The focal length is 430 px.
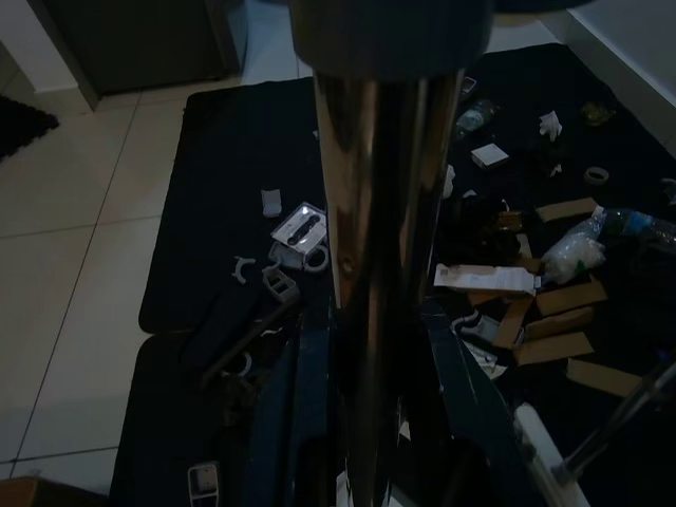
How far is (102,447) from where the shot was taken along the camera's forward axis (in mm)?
690

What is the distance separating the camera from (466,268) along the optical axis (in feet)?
2.616

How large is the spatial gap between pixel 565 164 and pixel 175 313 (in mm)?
936

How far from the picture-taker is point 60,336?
83.2 centimetres

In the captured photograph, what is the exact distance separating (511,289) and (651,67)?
0.792 metres

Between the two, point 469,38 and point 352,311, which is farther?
point 352,311

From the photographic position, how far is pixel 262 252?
908mm

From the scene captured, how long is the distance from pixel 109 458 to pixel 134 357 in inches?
6.82

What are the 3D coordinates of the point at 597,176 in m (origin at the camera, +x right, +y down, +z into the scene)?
(0.581, -0.173, 0.981)

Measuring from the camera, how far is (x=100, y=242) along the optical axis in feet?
3.214

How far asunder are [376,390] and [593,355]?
30.16 inches

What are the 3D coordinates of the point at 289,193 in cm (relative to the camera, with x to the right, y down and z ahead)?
(-13.0, -13.8, 101.6)

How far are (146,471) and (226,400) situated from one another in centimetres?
15.5

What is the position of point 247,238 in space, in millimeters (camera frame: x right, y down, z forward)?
(-212, -30, 938)

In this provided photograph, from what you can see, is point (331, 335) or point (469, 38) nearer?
point (469, 38)

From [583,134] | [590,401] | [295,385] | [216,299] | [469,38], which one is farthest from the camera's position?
[583,134]

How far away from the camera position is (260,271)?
87.3 centimetres

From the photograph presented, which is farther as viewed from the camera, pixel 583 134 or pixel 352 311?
pixel 583 134

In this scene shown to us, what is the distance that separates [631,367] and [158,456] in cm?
77.7

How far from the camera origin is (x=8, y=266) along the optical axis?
96.1 centimetres

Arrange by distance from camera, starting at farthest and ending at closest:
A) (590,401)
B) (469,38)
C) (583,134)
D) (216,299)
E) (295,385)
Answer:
(583,134) → (216,299) → (590,401) → (295,385) → (469,38)

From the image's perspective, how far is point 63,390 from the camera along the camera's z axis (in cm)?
76.3

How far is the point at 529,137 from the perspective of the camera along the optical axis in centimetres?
108.8
